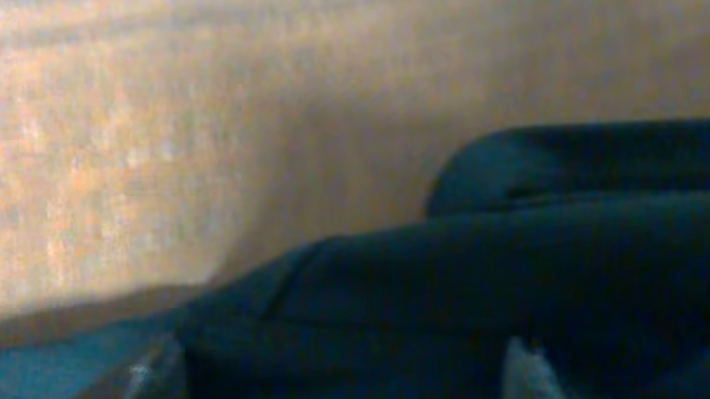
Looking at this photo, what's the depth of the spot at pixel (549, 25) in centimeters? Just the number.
10.5
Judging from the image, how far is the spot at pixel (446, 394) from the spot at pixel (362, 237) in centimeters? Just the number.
3.0
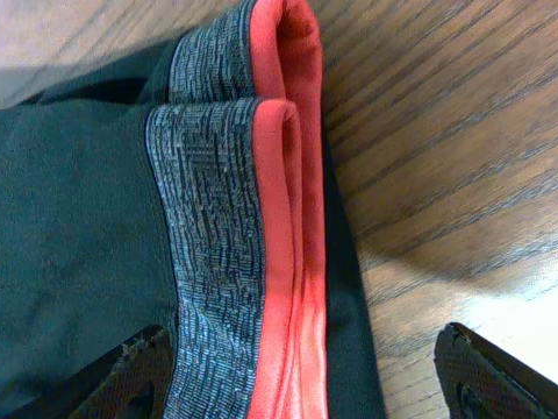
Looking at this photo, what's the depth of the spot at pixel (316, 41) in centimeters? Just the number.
13.0
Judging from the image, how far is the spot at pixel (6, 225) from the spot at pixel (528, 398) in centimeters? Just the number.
23.2
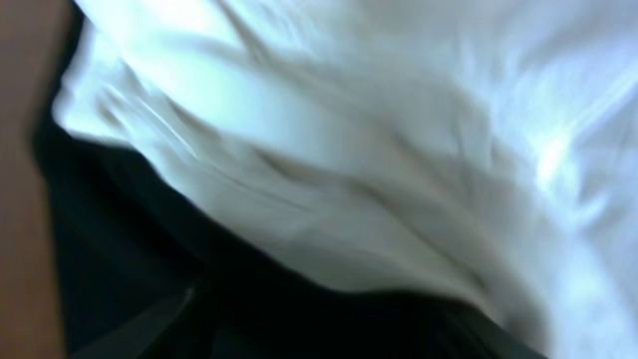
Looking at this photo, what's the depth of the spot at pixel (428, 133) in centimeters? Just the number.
10.8
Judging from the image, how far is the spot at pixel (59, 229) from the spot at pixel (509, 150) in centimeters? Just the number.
18.5
